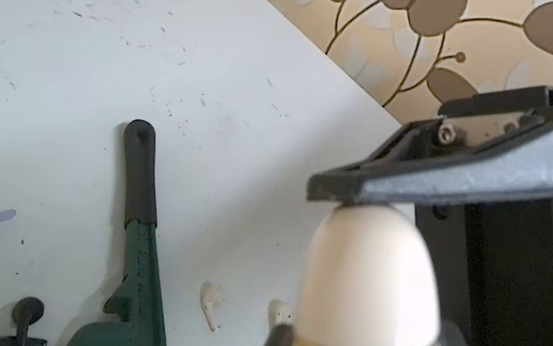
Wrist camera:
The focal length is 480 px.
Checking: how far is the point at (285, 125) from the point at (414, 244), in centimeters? roughly 52.6 centimeters
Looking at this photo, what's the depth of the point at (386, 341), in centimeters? Around 6.6 centimeters.
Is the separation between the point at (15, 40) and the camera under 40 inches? Yes
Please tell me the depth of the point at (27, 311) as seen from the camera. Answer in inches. About 13.6 inches.
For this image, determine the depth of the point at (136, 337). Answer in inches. The depth is 13.9 inches.
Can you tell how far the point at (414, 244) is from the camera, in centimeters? The depth is 7.6 centimeters.
